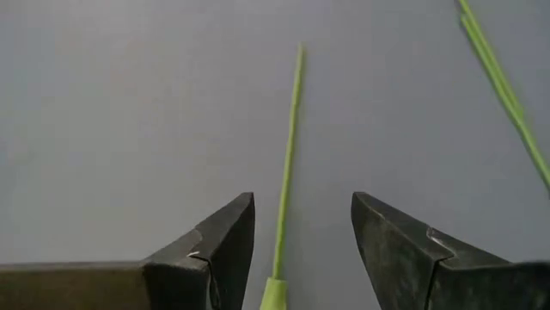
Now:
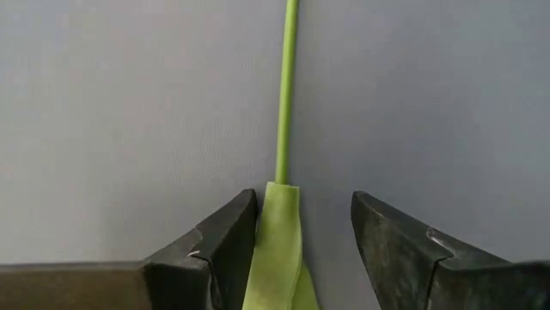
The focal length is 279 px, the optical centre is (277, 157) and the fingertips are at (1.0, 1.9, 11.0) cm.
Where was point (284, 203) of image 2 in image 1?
[275, 297]
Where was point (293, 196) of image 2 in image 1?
[282, 290]
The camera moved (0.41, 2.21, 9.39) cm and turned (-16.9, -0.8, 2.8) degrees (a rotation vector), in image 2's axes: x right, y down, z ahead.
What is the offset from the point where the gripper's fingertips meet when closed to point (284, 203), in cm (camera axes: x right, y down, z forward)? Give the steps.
Same point in image 1: (275, 297)
Lens distortion: small
Corrected for the turn = (275, 297) rotated by (16.9, 0.8, -2.8) degrees = (283, 205)
Parallax in y = 205 - 203 = 2 px, too small to triangulate
Depth by eye ≈ 10.2 cm
Right of the camera = (x - centre x) · depth / focal length = (284 - 277) · 10.2 / 279 = 0.3 cm
Down from the camera = (y - centre y) · depth / focal length = (203 - 157) · 10.2 / 279 = 1.7 cm
Offset = (right, down, depth) - fingertips = (0.3, 1.7, 10.2) - (1.0, 1.9, 11.0) = (-0.7, -0.2, -0.8) cm
If I closed now, would that point be between the fingertips? yes
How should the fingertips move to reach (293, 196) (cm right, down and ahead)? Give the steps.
Same point in image 1: (282, 290)
Lens distortion: too large to triangulate
Depth by eye ≈ 10.3 cm
Right of the camera = (x - centre x) · depth / focal length = (293 - 277) · 10.3 / 279 = 0.6 cm
Down from the camera = (y - centre y) · depth / focal length = (196 - 157) · 10.3 / 279 = 1.4 cm
Offset = (right, down, depth) - fingertips = (0.6, 1.4, 10.3) - (1.0, 1.9, 11.0) = (-0.4, -0.5, -0.7) cm
If I closed now, would that point be between the fingertips? yes
